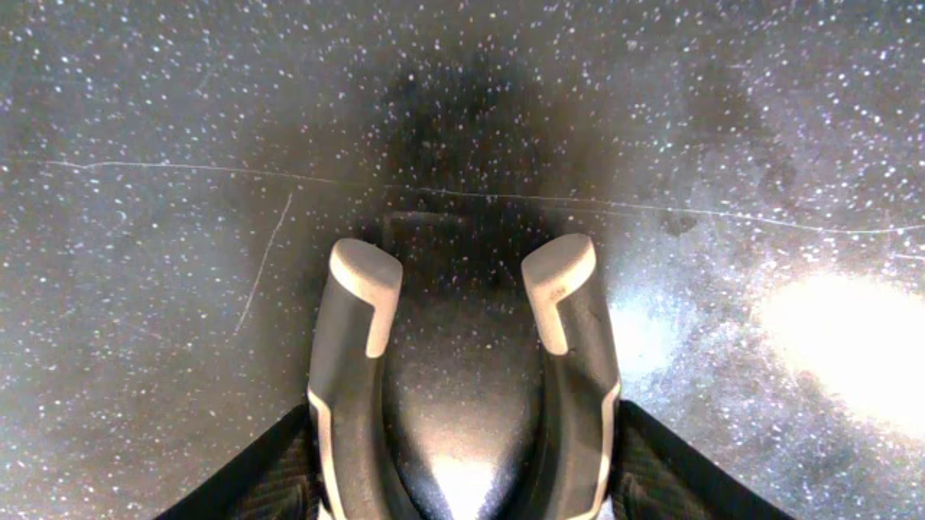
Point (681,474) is 33 mm above the work surface.
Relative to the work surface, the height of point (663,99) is 0 mm.
